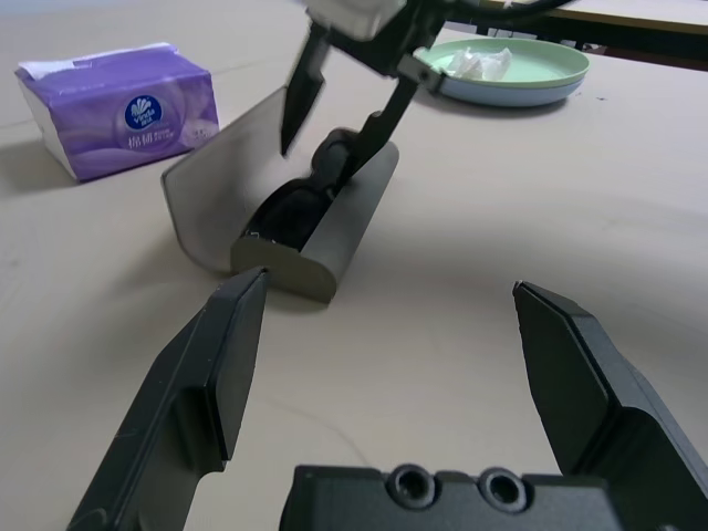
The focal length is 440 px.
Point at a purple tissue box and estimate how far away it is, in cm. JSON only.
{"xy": [116, 105], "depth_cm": 31.1}
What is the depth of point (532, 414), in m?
0.188
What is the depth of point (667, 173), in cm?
35.8
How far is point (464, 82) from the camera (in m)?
0.448
